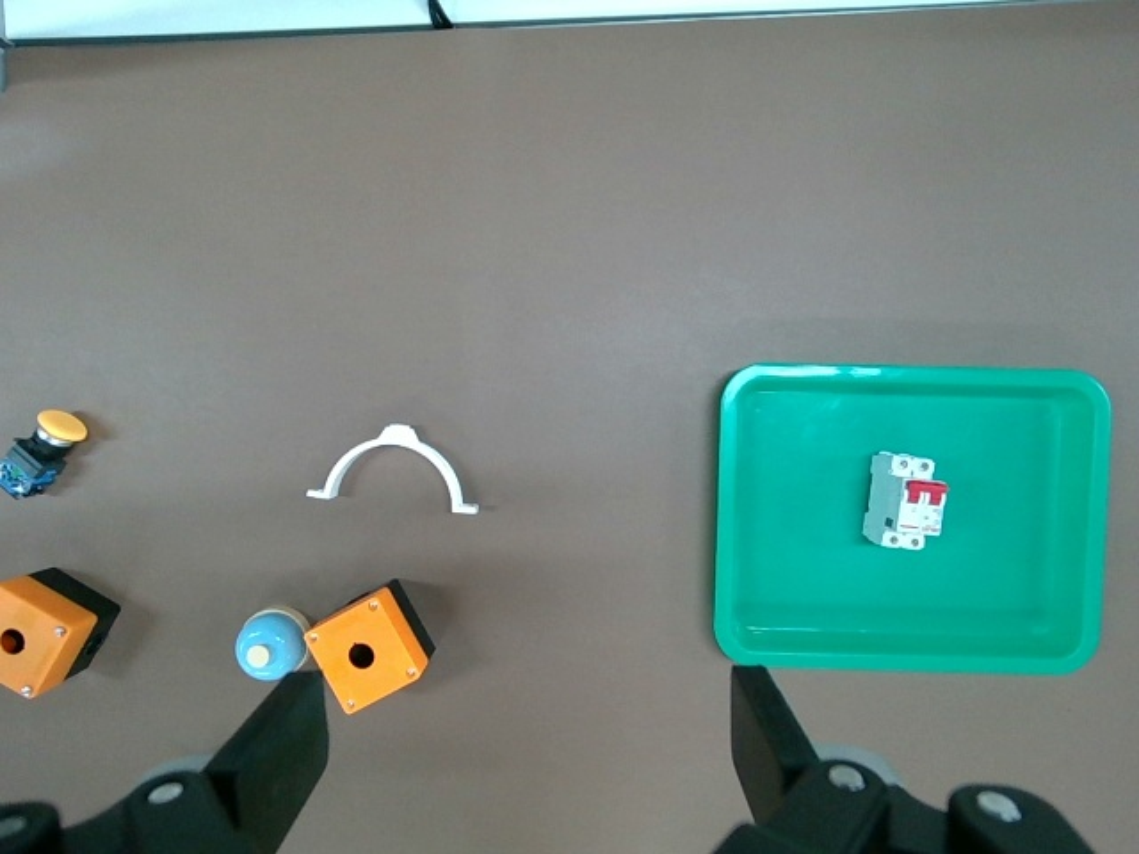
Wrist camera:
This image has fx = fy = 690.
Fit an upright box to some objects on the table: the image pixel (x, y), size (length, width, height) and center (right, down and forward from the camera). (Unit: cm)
white plastic arch: [395, 435], [14.7, 7.2, 1.8], [-15.3, 3.4, 61.4] cm

